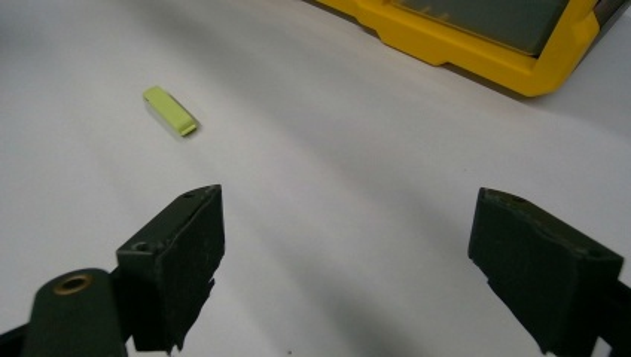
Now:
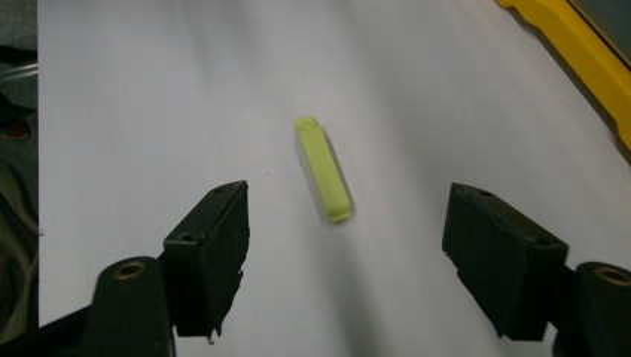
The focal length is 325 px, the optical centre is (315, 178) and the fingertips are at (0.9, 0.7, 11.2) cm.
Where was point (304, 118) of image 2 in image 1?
[149, 87]
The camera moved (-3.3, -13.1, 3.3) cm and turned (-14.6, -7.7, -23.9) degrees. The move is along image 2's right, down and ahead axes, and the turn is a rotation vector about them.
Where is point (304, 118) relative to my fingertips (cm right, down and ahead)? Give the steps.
In image 1: (149, 87)
Lens distortion: small
With the camera's turn undone = (149, 87) rotated by (14.6, 7.7, 23.9) degrees = (253, -60)
Disparity in y = -60 - 118 = -178 px
Pixels from centre = -60 - 178 = -238 px
Depth = (focal length · move down - pixels from centre · move ahead) / disparity = (325 · (-13.1) - (-238) · 3.3) / (-178) = (-4257.5 - (-785.4)) / (-178) = -3472.1 / (-178) = 19.5 cm
Right of the camera = (x - centre x) · depth / focal length = (304 - 315) · 19.5 / 325 = -0.7 cm
Down from the camera = (y - centre y) · depth / focal length = (118 - 178) · 19.5 / 325 = -3.6 cm
From the fingertips = (right, down, depth) - fingertips = (-0.7, -3.6, 19.5) - (0.9, 0.7, 11.2) = (-1.6, -4.3, 8.3) cm
Between the fingers? no
